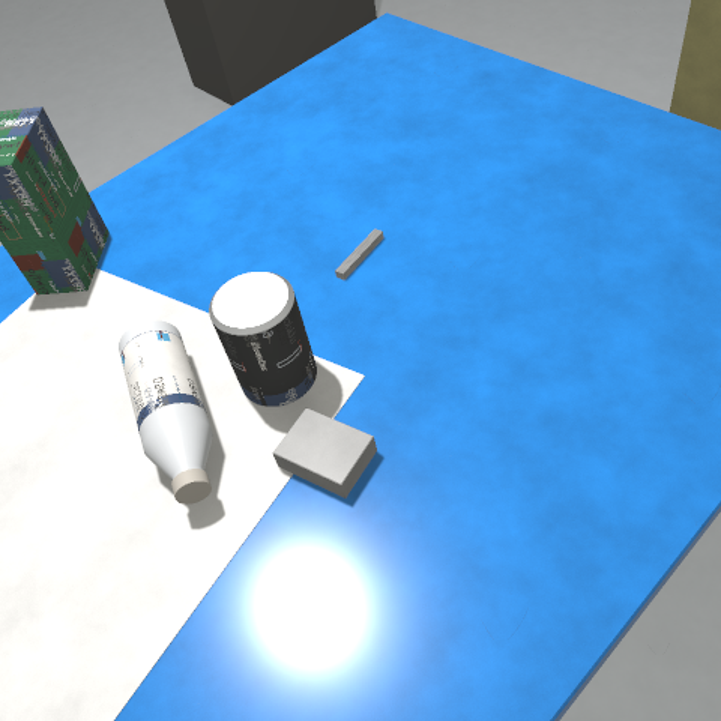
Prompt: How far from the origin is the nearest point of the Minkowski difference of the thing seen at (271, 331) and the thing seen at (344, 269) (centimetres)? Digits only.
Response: 10.3

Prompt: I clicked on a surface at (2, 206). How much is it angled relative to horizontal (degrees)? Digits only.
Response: 90

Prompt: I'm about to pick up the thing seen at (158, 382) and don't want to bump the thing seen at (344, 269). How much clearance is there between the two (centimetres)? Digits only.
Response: 17.3

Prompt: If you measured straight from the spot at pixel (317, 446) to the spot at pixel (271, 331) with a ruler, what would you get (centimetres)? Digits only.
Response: 10.5

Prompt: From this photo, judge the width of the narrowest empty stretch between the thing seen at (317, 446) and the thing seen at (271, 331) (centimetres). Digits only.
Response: 2.7

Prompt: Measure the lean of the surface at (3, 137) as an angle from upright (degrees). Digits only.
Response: 90

